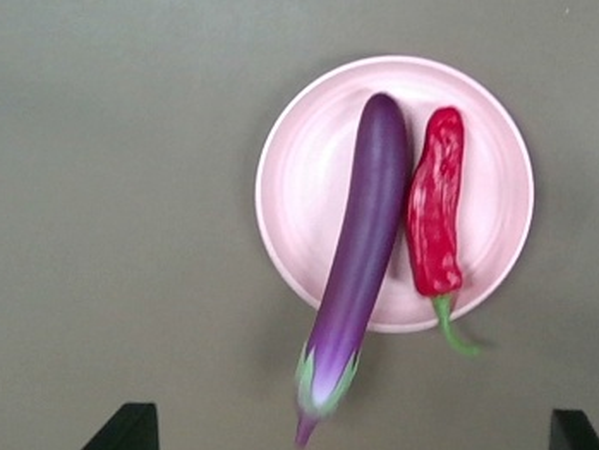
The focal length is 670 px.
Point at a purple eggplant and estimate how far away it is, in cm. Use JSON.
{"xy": [361, 241], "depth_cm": 45.4}
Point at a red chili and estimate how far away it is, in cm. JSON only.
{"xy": [435, 205], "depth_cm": 46.5}
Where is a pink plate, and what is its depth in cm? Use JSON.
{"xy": [308, 179], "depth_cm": 49.6}
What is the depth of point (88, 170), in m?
0.505
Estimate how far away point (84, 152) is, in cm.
50.3
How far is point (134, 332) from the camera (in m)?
0.524
